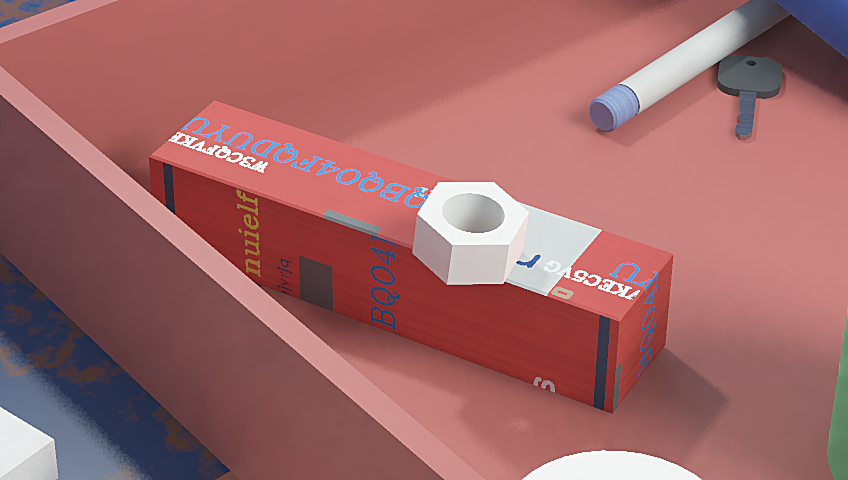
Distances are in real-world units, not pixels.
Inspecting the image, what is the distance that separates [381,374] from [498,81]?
0.609 ft

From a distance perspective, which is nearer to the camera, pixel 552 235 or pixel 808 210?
pixel 552 235

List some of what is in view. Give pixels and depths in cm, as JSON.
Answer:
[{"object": "nut", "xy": [470, 233], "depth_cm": 77.7}]

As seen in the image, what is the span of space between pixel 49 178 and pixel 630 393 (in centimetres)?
20.6

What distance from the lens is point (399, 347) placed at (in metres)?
0.823

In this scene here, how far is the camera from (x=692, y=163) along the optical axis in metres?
0.912

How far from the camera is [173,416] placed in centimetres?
79.7

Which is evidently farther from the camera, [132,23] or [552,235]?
[132,23]

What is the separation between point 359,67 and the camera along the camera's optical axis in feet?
3.148

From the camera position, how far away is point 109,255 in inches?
31.14

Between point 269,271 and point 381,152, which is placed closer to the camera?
point 269,271

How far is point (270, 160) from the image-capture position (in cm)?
84.0

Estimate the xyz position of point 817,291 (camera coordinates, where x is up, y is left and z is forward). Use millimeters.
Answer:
(-18, -138, 850)

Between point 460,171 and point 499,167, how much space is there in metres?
0.015

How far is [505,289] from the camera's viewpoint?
0.790 meters

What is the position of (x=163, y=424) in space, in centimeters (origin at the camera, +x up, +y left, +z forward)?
(-6.1, 8.6, 79.6)

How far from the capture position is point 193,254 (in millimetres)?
744

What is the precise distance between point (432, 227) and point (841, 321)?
0.157 metres
